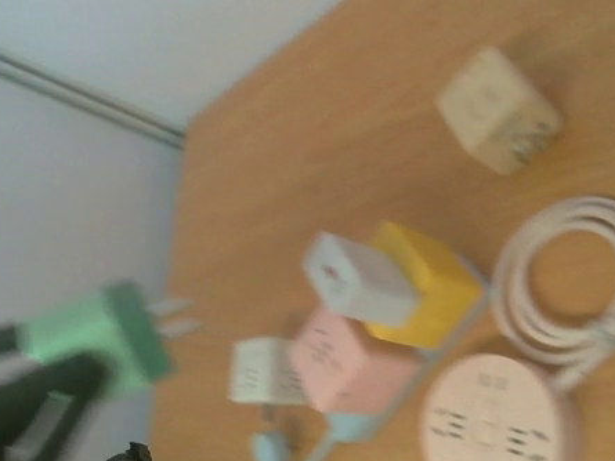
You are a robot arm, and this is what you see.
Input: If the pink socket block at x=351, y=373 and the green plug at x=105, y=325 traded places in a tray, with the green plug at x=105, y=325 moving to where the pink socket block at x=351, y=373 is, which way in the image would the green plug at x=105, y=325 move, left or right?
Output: Right.
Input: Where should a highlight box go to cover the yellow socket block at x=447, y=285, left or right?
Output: Right.
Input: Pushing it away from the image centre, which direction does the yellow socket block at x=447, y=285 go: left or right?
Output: Right.
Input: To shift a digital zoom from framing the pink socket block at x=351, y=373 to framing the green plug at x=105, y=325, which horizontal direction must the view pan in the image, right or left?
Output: Left.
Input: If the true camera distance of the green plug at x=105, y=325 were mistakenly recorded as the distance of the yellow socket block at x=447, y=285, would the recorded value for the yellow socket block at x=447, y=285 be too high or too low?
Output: Too low.
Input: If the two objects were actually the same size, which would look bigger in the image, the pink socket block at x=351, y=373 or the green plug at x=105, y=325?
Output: The green plug.
